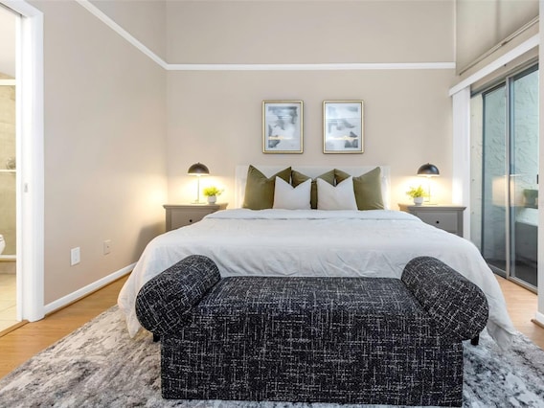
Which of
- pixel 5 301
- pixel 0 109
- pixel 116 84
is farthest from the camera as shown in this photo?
pixel 0 109

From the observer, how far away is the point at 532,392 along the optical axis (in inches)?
60.0

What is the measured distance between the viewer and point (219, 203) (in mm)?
4333

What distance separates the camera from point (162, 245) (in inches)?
80.1

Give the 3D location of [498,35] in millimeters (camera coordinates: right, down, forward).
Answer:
(2151, -1597, 3298)

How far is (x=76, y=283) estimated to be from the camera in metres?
2.78

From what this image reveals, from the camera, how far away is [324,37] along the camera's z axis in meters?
4.28

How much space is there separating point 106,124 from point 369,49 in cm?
316

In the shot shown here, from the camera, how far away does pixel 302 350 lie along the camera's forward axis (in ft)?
4.62

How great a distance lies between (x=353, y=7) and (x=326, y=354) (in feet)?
13.9

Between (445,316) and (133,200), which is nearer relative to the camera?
(445,316)

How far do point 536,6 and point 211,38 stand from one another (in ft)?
10.9

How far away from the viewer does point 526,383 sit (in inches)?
62.5

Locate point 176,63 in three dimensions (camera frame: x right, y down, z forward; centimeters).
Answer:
(-122, -179, 438)

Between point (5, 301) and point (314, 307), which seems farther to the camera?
point (5, 301)

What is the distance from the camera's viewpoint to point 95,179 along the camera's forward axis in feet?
9.91

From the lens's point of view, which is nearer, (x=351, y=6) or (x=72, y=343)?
(x=72, y=343)

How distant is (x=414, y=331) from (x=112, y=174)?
294 cm

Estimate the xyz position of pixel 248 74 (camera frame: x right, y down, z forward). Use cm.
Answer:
(-30, -164, 435)

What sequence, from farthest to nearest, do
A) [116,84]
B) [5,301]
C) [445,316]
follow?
[116,84]
[5,301]
[445,316]

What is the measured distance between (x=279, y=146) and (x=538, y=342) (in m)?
3.15

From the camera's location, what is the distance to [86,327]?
223 centimetres

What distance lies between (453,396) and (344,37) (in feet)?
13.3
